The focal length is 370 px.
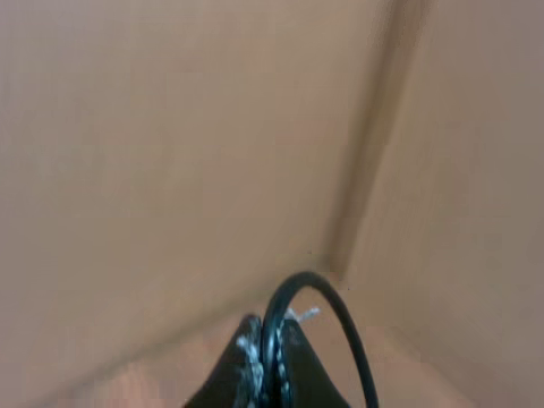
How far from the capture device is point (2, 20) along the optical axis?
27.8 cm

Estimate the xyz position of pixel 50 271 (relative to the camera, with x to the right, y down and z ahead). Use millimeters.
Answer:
(-241, 73, 400)

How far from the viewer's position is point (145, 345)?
1.819ft

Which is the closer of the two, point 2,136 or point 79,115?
point 2,136

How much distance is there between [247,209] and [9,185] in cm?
29.6

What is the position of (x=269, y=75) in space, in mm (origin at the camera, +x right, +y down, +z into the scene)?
(-3, -159, 455)

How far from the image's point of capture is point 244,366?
0.066 metres

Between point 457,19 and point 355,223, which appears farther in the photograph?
point 355,223

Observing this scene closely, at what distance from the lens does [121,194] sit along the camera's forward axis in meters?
0.408

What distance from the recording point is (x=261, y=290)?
0.678 m

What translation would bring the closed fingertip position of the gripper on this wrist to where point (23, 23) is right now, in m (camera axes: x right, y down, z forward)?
(-0.193, -0.174, 0.191)

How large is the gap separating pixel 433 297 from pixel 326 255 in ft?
0.786

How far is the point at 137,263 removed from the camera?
47.1cm

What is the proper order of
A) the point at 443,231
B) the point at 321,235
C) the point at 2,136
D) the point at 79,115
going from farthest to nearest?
the point at 321,235 → the point at 443,231 → the point at 79,115 → the point at 2,136

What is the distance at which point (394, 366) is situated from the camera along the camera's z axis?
58.1cm

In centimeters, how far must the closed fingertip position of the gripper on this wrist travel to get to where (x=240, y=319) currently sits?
57.1

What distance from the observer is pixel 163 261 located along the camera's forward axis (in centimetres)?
49.6

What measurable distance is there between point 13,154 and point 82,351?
0.287m

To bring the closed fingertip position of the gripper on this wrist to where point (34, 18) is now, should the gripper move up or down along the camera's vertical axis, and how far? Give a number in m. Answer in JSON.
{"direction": "up", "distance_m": 0.179}

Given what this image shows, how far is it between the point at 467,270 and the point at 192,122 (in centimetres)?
41.0

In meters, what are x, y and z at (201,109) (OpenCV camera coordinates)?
(-0.080, -0.107, 0.419)

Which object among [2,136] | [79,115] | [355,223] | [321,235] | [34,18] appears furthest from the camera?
[321,235]

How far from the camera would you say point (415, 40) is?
1.631ft

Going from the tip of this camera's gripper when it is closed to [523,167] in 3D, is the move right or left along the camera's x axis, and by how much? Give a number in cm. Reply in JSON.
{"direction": "right", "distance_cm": 28.8}

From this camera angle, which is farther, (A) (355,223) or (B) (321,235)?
(B) (321,235)

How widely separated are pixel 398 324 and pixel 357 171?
0.271 m

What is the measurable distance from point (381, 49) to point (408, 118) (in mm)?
115
